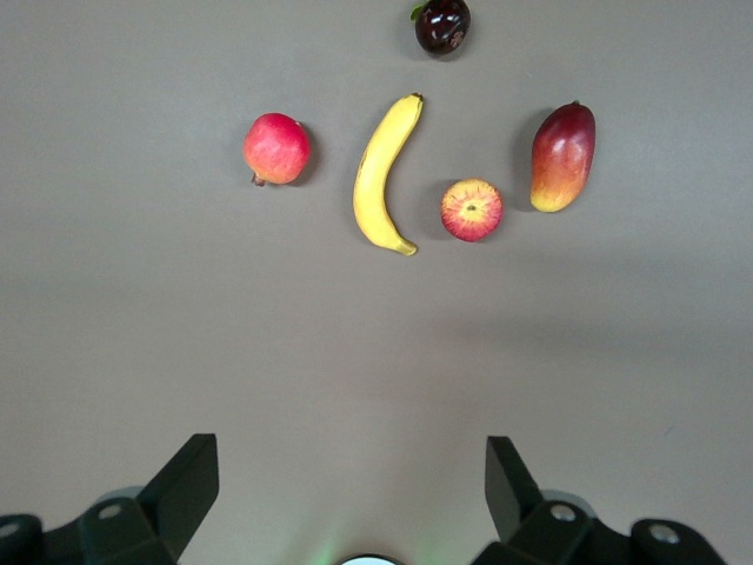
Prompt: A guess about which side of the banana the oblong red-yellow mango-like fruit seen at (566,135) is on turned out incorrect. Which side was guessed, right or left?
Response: left

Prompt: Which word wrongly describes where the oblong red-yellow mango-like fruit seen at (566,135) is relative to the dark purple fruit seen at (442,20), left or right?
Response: left

